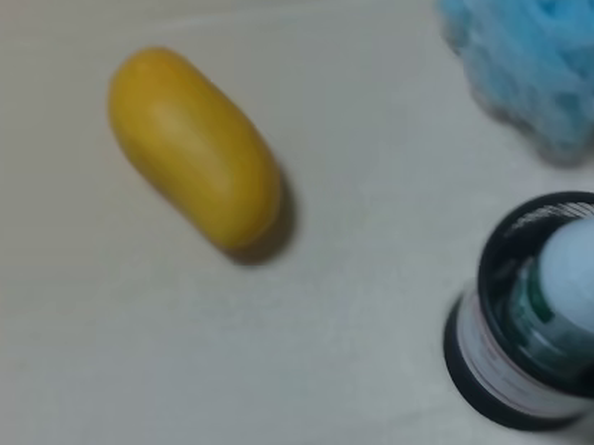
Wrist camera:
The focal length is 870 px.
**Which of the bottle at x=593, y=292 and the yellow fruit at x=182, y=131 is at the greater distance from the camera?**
The yellow fruit

